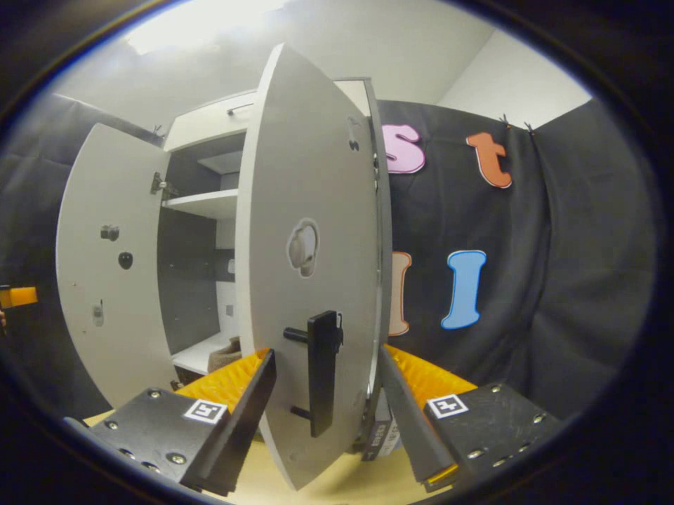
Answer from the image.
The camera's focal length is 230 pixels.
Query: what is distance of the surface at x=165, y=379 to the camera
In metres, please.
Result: 0.36 m
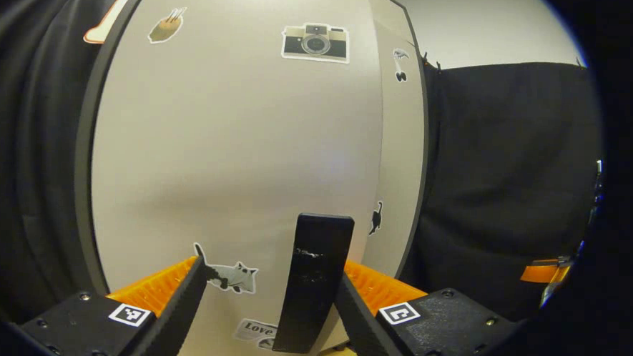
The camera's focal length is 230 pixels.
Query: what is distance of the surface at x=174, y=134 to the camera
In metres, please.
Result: 0.14 m
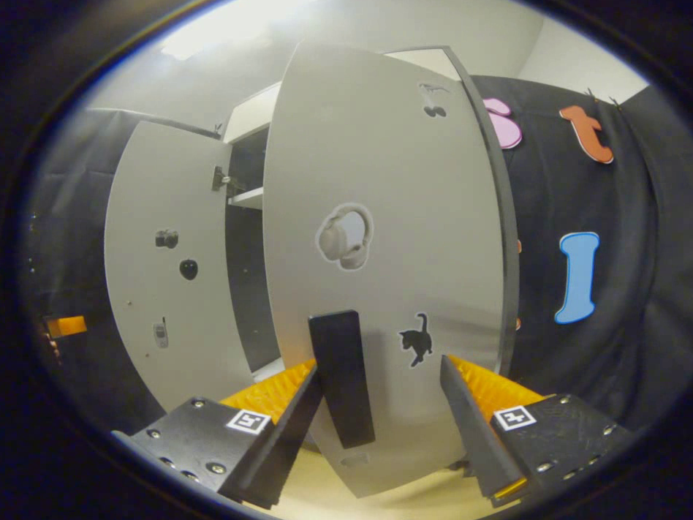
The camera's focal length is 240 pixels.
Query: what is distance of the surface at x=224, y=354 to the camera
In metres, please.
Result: 0.41 m
